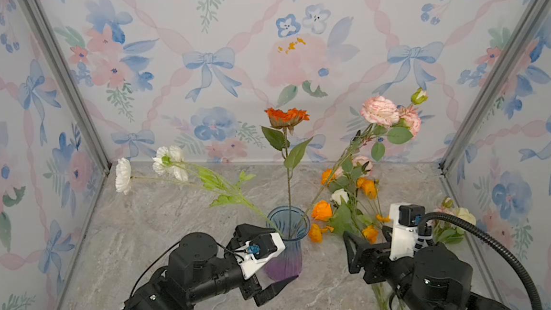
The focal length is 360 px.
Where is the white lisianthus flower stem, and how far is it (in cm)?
(171, 167), 70.3 cm
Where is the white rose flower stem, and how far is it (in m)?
(336, 195), 1.106 m
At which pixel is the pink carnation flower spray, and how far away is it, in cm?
(382, 118), 70.3 cm
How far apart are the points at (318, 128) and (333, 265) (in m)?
0.447
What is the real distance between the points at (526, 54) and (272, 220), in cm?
78.1
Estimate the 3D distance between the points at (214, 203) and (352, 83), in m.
0.607
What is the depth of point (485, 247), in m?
1.078
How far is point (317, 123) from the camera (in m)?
1.148
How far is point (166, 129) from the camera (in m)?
1.157
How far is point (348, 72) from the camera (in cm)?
101.4
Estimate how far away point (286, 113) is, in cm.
75.0
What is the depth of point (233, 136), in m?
1.182
